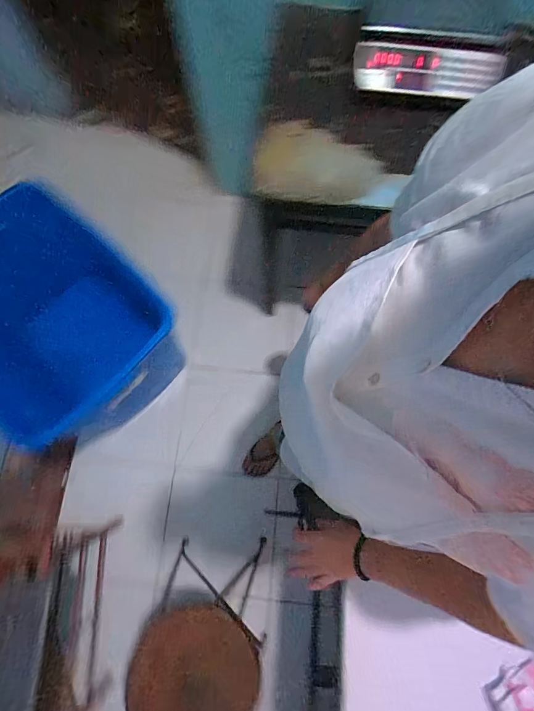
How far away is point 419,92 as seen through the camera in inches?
31.16

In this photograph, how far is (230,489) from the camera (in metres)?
1.405

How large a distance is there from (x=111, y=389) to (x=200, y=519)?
1.967 ft

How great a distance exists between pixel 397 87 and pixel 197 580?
5.110ft

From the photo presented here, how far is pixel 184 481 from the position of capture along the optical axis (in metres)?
1.379

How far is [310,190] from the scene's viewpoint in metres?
0.805

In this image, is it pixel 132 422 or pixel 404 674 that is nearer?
pixel 404 674

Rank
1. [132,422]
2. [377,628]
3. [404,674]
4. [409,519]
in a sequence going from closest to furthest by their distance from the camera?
[409,519] < [404,674] < [377,628] < [132,422]

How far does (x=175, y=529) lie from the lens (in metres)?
1.278

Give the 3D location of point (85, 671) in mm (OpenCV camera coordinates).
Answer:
(-586, 1020, 1114)

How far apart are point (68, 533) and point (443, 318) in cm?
143.6

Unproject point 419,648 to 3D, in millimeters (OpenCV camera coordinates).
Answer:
(460, 884, 1041)

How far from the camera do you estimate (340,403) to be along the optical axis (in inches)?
11.68

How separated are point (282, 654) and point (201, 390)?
36.87 inches

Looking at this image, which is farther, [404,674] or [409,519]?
[404,674]

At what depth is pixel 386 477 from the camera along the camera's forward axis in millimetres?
267

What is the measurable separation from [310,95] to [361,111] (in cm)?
20.8

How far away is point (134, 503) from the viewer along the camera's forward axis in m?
1.334

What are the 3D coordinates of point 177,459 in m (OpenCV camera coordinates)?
(-0.362, 0.422, 1.402)

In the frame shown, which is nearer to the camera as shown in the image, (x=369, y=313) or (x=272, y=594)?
(x=369, y=313)

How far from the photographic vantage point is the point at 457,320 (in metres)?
0.220

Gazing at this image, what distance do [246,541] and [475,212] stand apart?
135.8 centimetres

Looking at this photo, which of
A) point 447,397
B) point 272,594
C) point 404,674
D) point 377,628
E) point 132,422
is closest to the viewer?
point 447,397
